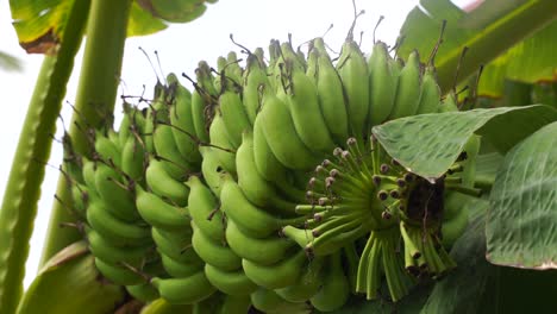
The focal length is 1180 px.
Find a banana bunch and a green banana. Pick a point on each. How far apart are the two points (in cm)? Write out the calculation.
Banana bunch: pixel (174, 193), depth ≈ 155.9 cm
Green banana: pixel (355, 86), depth ≈ 137.1 cm
Difference across the image ≈ 26.1 cm
Depth difference = 155.9 - 137.1 = 18.8 cm
Straight-line distance = √(difference across the image² + depth difference²) = √(26.1² + 18.8²) = 32.2 cm
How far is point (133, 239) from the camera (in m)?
1.651
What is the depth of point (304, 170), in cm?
139.6
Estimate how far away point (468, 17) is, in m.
1.996
